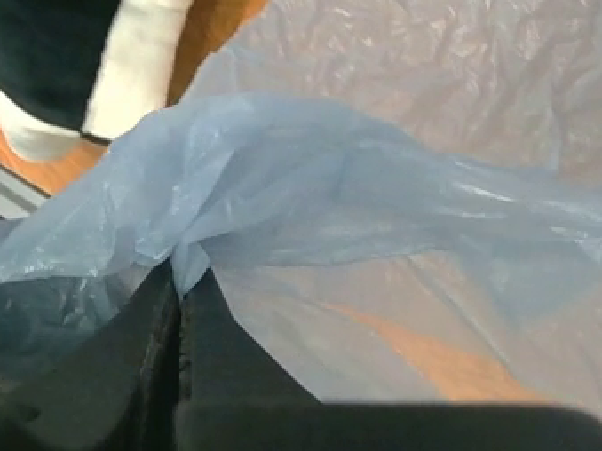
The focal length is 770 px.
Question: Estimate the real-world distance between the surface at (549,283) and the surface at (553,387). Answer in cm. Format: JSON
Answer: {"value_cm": 4.3}

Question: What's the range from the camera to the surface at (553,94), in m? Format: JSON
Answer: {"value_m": 0.330}

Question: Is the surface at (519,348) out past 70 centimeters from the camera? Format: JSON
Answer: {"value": false}

